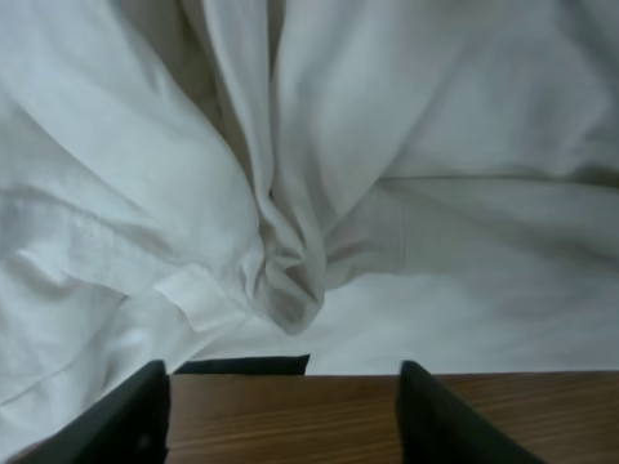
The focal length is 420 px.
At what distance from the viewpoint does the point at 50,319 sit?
0.534 feet

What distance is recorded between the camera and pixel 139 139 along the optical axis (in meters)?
0.13

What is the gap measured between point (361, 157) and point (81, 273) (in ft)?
0.40

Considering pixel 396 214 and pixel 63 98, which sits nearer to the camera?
pixel 63 98

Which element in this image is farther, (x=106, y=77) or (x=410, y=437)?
(x=106, y=77)

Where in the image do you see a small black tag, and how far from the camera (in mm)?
(241,367), 214 mm

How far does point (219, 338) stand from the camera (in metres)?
0.20

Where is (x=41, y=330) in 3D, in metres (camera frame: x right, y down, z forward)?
(-0.108, 0.040, 0.162)

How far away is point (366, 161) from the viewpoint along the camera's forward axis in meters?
0.17

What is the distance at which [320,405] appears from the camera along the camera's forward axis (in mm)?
236

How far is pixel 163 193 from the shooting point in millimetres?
140

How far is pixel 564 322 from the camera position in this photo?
23.2cm

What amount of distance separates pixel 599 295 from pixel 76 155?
25.3cm

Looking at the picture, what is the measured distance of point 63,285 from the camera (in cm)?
16.5

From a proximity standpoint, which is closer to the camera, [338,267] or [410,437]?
[410,437]

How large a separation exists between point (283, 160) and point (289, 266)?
47 mm

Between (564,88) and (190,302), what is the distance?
17.8 centimetres

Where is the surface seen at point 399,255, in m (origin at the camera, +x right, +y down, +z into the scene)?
(0.041, 0.011, 0.194)
